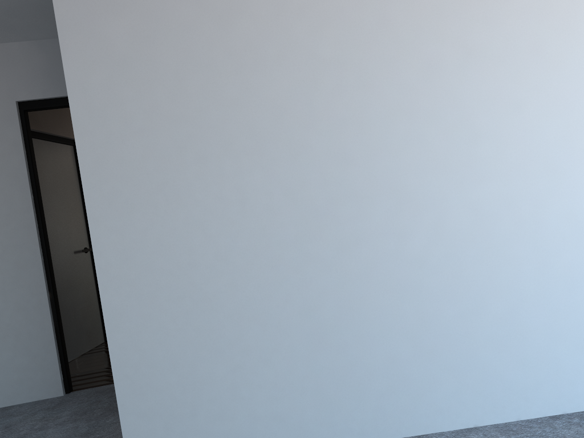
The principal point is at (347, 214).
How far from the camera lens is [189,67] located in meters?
2.17

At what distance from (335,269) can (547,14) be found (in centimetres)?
144

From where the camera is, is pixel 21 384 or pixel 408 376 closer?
pixel 408 376

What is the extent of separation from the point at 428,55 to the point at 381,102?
29 centimetres

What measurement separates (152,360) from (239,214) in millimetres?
744

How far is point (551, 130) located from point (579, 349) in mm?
967

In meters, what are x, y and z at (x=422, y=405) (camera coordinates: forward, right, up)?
(2.21, 0.33, -0.84)

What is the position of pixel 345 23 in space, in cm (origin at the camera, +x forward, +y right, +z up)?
(216, -1, 82)

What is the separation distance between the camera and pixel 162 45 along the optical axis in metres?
2.16

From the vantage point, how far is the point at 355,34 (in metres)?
2.17

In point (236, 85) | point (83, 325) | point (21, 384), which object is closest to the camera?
point (236, 85)

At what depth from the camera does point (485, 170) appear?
7.16 ft

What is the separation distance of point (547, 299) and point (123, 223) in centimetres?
188

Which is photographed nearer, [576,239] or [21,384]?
[576,239]

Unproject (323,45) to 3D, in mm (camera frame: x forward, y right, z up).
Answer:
(2168, -101, 729)

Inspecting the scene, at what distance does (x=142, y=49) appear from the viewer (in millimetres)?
2165

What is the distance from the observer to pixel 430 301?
2.20m

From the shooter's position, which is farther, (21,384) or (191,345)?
(21,384)

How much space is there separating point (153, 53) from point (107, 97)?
274mm

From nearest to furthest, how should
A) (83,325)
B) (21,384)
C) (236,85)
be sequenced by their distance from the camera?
1. (236,85)
2. (21,384)
3. (83,325)

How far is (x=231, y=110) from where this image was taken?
2.17 meters

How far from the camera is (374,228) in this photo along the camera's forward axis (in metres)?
2.18

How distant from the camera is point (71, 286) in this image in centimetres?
471
